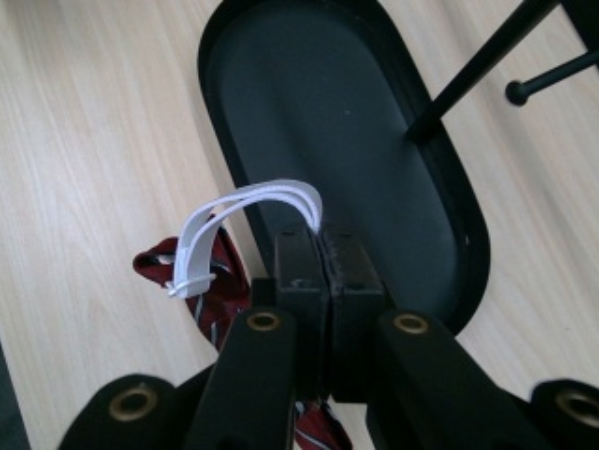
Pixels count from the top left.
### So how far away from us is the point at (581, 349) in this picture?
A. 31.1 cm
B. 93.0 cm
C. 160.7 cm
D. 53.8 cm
A. 31.1 cm

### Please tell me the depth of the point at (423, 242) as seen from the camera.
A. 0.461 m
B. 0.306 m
B. 0.306 m

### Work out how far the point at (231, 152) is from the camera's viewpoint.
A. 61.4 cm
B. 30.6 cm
B. 30.6 cm

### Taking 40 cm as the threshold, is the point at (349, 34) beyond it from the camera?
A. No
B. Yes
A. No

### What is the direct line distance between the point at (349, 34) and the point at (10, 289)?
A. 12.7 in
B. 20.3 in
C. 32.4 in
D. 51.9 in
A. 12.7 in

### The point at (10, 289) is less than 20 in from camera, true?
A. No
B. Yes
B. Yes

